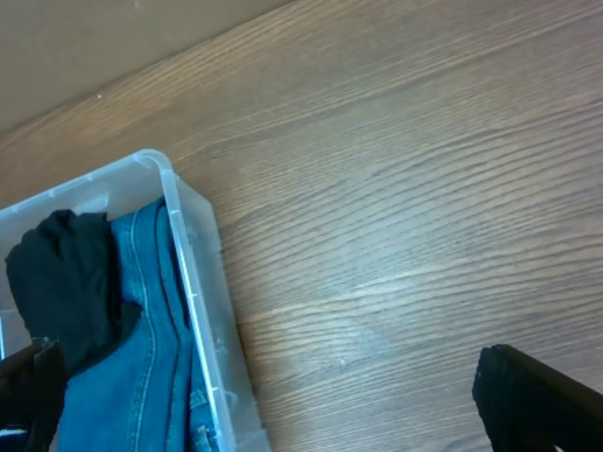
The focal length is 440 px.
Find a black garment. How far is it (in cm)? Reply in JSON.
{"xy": [63, 265], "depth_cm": 46.4}
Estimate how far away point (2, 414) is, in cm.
7.3
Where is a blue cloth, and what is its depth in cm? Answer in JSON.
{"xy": [127, 411], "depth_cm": 45.7}
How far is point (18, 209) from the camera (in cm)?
47.7
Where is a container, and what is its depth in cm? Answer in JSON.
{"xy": [130, 183], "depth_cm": 46.7}
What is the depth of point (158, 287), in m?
0.470
